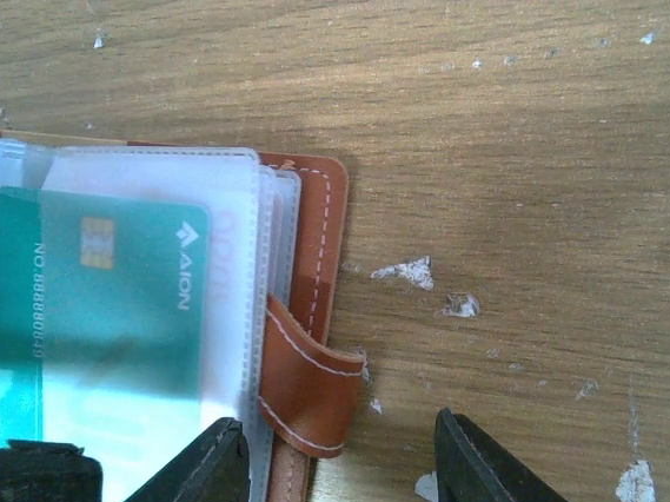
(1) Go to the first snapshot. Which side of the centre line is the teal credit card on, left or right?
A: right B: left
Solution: B: left
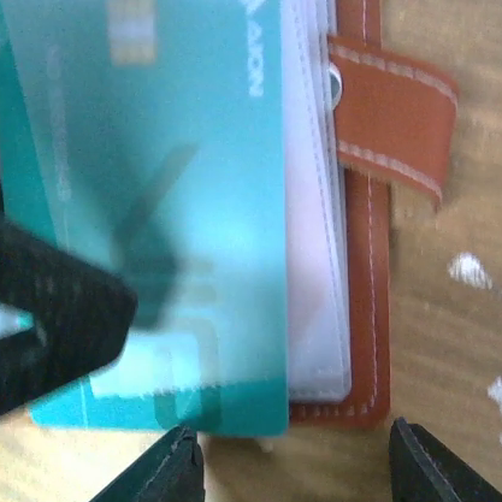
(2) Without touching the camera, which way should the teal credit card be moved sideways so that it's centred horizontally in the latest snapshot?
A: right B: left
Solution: A: right
